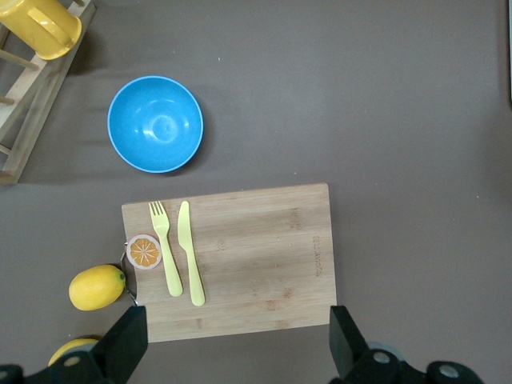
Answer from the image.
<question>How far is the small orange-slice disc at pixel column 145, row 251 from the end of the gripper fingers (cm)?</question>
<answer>37.1 cm.</answer>
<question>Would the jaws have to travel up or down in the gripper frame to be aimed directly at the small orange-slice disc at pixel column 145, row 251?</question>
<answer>Down.</answer>
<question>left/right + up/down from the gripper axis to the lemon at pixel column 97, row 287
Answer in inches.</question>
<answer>Left by 9.1 in, then down by 4.0 in.</answer>
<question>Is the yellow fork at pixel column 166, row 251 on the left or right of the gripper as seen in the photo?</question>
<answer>Left.</answer>
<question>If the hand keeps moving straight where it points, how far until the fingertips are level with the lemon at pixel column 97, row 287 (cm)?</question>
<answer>28.8 cm.</answer>
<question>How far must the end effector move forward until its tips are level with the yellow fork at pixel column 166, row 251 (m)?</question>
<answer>0.324 m.</answer>
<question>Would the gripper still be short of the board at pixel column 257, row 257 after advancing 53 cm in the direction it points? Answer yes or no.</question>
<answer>No.</answer>
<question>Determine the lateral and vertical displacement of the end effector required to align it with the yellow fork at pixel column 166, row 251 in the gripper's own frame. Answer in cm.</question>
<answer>Left by 13.6 cm, then down by 5.6 cm.</answer>
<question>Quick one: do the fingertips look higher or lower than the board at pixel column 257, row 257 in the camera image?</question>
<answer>Lower.</answer>
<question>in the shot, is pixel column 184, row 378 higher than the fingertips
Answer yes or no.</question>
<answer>No.</answer>
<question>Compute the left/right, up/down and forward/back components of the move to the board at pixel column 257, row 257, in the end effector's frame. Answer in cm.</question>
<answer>Right by 0.8 cm, then down by 6.7 cm, then forward by 33.3 cm.</answer>
